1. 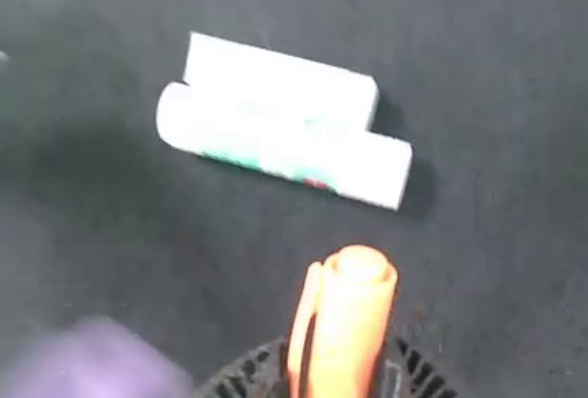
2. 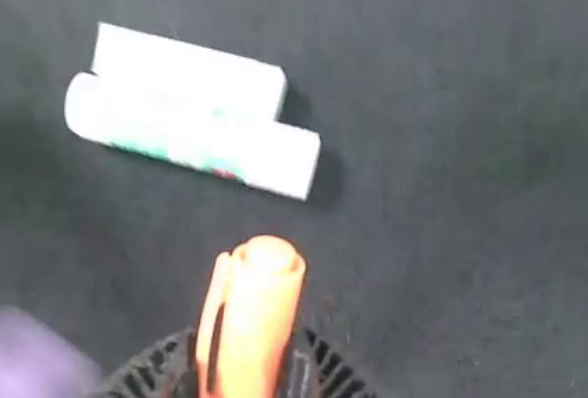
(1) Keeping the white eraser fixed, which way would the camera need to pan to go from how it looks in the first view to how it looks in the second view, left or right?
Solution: right
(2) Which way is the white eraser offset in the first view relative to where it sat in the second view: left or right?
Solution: right
